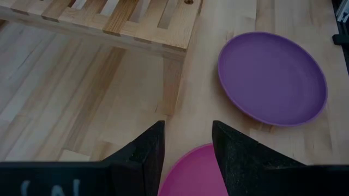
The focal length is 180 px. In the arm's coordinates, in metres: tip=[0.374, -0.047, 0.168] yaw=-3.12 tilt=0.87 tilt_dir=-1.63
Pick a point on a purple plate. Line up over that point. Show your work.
Purple plate: pixel (273, 77)
Spot straight below the gripper: (173, 169)
Gap right in the image ≈ 0.192 m
Gap up in the image ≈ 0.169 m
Image right, in the arm's axes = (cos(yaw), sin(yaw)) = (cos(-3.12), sin(-3.12)) = (-1.000, -0.022)
Image up, in the arm's axes = (-sin(yaw), cos(yaw)) = (0.022, -1.000)
Move = gap right * image right + gap up * image up = 0.192 * (-1.000, -0.022) + 0.169 * (0.022, -1.000) = (-0.188, -0.173) m
Target = tip + move = (0.374, -0.047) + (-0.188, -0.173) = (0.186, -0.220) m
Distance to move = sqrt((-0.188)^2 + (-0.173)^2) = 0.255 m
Already lined up (within 0.02 m)? 0.255 >= 0.02, so no
